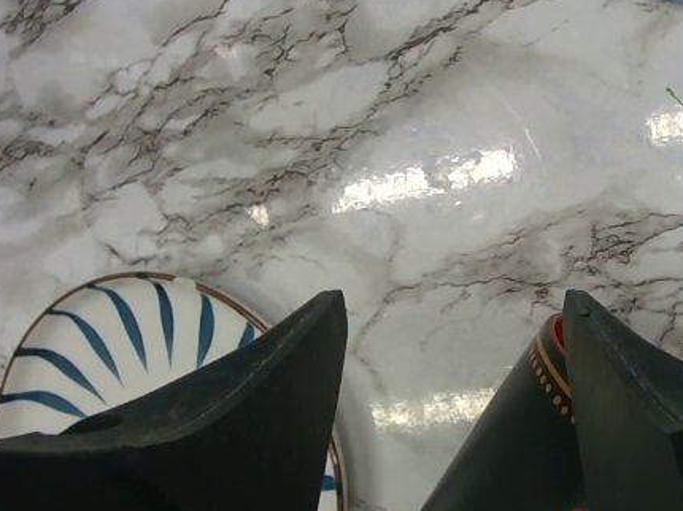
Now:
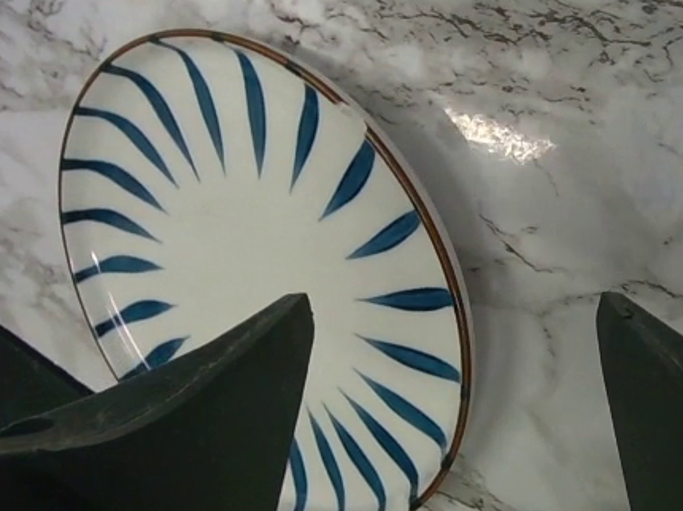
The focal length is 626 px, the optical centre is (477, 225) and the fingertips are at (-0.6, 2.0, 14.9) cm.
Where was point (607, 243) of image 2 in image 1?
[363, 280]
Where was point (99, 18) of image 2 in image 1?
[6, 336]
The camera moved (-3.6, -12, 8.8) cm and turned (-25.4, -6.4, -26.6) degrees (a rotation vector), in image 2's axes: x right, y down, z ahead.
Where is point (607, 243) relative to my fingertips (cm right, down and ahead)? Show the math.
In image 1: (363, 280)
Lens distortion: small
With the camera's turn undone = (363, 280) rotated by (25.4, 6.4, 26.6) degrees = (481, -42)
Disparity in y = -42 - 243 = -285 px
Pixels from centre = -42 - 225 = -267 px
Depth = (focal length * move down - pixels from centre * move ahead) / disparity = (626 * (-12) - (-267) * 8.8) / (-285) = (-7512 - (-2349.6)) / (-285) = -5162.4 / (-285) = 18.1 cm
Right of the camera = (x - centre x) * depth / focal length = (607 - 477) * 18.1 / 626 = 3.8 cm
Down from the camera = (y - centre y) * depth / focal length = (243 - 225) * 18.1 / 626 = 0.5 cm
Offset = (right, down, depth) - fingertips = (3.8, 0.5, 18.1) - (-0.6, 2.0, 14.9) = (4.4, -1.5, 3.2) cm
If I closed now, would that point be between the fingertips? no
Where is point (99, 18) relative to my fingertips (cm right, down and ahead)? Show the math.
In image 1: (6, 336)
Lens distortion: small
With the camera's turn undone = (6, 336) rotated by (25.4, 6.4, 26.6) degrees = (133, -151)
Disparity in y = -151 - 18 = -169 px
Pixels from centre = -151 - 225 = -376 px
Depth = (focal length * move down - pixels from centre * move ahead) / disparity = (626 * (-12) - (-376) * 8.8) / (-169) = (-7512 - (-3308.8)) / (-169) = -4203.2 / (-169) = 24.9 cm
Right of the camera: about -15.3 cm
Down from the camera: about -8.4 cm
Offset = (right, down, depth) - fingertips = (-15.3, -8.4, 24.9) - (-0.6, 2.0, 14.9) = (-14.7, -10.4, 10.0) cm
If I closed now, would that point be between the fingertips? no
